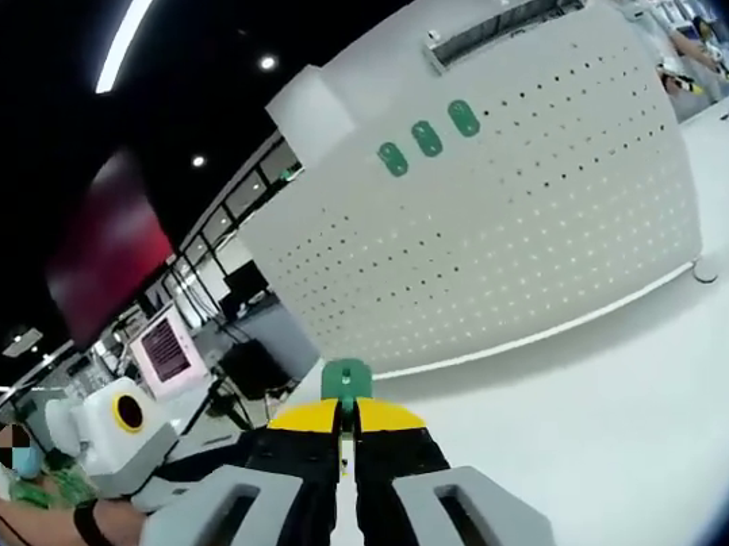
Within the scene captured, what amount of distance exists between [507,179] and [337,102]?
2591 mm

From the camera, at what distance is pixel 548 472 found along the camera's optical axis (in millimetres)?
180

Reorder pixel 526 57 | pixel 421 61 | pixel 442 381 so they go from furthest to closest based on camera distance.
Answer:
pixel 421 61 → pixel 442 381 → pixel 526 57

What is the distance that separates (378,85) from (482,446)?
287.3cm

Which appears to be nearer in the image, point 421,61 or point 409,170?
point 409,170

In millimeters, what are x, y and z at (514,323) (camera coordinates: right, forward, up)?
(216, 366, -73)

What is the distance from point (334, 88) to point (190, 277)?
4.919 m

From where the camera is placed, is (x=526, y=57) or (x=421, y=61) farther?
(x=421, y=61)

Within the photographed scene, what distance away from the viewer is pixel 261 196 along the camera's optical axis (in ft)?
13.052

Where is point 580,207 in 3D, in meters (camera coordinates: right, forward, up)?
(0.262, 0.265, 0.076)

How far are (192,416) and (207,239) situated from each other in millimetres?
5097

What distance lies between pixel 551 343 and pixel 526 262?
0.414 ft

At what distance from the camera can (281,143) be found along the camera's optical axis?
3.491 metres

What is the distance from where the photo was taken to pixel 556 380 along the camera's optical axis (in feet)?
0.900

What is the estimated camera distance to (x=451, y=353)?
431mm

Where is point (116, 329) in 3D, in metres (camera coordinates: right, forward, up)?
(-4.884, 4.018, -1.168)

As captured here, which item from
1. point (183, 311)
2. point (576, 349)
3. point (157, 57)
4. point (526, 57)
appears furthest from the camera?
point (183, 311)

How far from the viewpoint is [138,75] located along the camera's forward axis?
1410 mm

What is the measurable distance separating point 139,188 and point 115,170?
10.9 centimetres

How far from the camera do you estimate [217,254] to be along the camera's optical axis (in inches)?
192.34

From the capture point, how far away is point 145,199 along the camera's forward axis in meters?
0.498

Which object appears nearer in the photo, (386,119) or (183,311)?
(386,119)

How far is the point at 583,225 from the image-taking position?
10.70 inches
